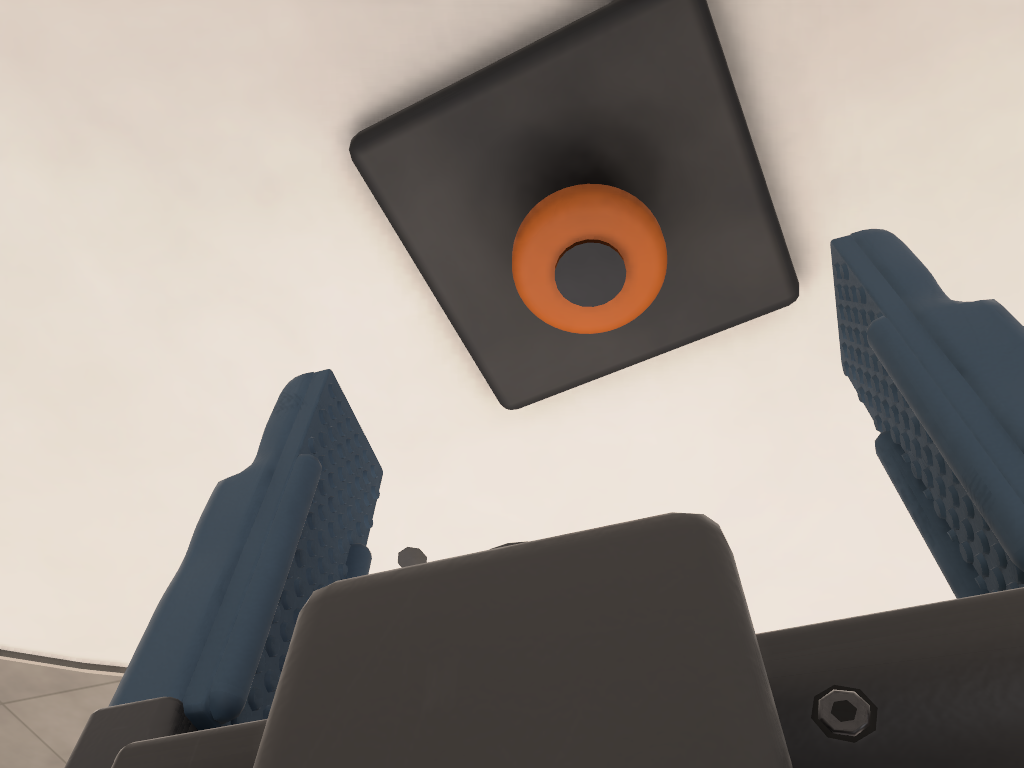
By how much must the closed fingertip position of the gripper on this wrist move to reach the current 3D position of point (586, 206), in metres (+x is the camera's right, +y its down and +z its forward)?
(0.004, -0.040, 0.039)

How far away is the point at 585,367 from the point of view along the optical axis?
253 millimetres

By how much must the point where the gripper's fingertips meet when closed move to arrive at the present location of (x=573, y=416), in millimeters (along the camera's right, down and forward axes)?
(7, 15, 120)

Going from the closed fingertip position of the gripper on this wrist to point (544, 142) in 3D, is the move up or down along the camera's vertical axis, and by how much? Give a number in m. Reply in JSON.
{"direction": "up", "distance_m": 0.060}

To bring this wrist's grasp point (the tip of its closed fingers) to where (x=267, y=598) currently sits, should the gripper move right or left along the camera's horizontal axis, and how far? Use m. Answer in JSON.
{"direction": "left", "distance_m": 0.048}

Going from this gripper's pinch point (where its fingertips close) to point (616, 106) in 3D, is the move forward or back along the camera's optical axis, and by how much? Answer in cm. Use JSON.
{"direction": "forward", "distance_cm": 5.1}

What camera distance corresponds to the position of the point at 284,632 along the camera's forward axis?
11.8 centimetres

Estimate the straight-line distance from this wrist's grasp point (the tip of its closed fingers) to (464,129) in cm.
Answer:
8.8

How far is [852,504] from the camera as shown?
29.8 cm

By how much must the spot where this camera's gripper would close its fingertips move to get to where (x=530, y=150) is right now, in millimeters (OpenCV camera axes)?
(-9, -59, 58)

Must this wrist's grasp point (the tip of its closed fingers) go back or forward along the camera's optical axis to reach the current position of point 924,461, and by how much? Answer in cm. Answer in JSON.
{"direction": "back", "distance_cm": 4.3}

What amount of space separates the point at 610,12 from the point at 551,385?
11.0cm

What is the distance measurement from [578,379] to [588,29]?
0.103 m

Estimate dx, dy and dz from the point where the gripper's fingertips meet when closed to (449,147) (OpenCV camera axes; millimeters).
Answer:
(-31, -59, 58)

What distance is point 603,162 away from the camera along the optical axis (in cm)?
21.7

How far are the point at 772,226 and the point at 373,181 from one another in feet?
0.365

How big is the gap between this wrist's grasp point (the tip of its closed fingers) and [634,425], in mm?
126

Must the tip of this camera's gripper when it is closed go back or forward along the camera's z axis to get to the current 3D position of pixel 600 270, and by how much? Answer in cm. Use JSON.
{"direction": "forward", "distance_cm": 4.6}

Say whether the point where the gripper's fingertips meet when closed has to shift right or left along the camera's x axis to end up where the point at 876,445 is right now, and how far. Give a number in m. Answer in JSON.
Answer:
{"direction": "right", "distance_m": 0.045}

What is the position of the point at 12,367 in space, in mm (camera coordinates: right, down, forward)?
(-167, -6, 271)
